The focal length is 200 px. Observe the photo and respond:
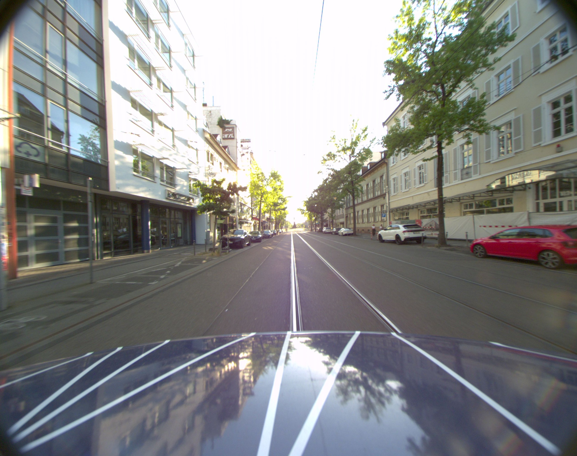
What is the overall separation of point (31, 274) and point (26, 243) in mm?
1245

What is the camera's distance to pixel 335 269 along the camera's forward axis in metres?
8.09

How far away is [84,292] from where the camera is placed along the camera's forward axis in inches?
231

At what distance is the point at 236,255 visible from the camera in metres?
13.6

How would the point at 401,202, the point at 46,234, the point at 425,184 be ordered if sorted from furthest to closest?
1. the point at 401,202
2. the point at 425,184
3. the point at 46,234

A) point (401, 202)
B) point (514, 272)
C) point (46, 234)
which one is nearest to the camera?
point (514, 272)

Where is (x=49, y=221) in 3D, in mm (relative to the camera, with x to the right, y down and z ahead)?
(-10505, -383, 8867)

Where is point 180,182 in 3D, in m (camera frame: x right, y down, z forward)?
(-8.90, -3.90, 16.57)

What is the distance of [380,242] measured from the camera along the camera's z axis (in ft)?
64.0

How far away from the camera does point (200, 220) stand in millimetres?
21088

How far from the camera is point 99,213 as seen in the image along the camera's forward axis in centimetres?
1098

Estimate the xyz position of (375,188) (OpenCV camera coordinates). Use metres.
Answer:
(14.51, -7.01, 34.33)

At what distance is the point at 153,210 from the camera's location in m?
15.2

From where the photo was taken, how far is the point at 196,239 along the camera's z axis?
69.2ft

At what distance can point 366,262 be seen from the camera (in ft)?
30.7

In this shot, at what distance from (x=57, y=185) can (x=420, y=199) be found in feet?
90.0

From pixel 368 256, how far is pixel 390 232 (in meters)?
7.99

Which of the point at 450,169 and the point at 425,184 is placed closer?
the point at 450,169

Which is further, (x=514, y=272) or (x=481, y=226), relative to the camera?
(x=481, y=226)

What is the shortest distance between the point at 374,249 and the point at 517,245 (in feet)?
24.1

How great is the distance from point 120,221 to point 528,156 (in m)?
32.2

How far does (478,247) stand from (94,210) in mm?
19209

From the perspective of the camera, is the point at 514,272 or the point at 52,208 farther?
the point at 52,208
